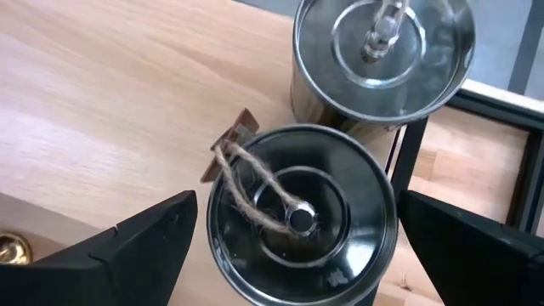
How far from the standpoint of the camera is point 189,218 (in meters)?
0.098

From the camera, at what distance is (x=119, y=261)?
61 mm

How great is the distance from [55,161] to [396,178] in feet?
0.800

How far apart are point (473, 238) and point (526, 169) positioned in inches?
14.58

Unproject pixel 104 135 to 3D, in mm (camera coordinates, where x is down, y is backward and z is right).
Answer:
(-14, -206, -131)

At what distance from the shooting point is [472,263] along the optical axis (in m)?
0.073

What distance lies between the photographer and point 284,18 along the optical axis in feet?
0.697

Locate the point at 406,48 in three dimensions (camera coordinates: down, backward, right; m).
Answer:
(-0.046, -0.118, 0.055)

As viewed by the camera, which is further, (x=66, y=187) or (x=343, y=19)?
(x=66, y=187)

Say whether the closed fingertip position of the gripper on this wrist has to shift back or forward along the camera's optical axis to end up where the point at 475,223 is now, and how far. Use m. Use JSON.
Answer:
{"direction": "back", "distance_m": 0.034}

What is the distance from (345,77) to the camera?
119 millimetres

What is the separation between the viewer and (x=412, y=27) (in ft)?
0.389

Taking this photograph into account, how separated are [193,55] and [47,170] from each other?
139mm

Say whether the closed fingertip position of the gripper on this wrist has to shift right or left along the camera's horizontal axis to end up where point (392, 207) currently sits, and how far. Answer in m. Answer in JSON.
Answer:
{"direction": "right", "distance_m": 0.034}

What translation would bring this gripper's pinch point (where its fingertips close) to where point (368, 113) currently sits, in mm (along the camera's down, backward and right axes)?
(-36, -7, 28)

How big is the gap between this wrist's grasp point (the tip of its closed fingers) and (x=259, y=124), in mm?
107

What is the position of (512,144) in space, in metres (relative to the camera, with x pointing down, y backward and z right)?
(-0.012, -0.348, 0.300)

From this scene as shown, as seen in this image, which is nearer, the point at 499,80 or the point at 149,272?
the point at 149,272

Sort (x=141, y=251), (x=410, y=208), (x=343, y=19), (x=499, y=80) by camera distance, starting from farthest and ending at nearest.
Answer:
(x=499, y=80) > (x=343, y=19) > (x=410, y=208) > (x=141, y=251)

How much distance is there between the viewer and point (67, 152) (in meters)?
0.205

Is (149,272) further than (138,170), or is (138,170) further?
(138,170)

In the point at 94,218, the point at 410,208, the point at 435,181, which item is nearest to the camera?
the point at 410,208

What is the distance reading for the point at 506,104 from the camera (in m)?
0.329

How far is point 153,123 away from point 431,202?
0.621ft

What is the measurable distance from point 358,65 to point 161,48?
162 mm

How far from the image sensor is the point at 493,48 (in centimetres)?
122.8
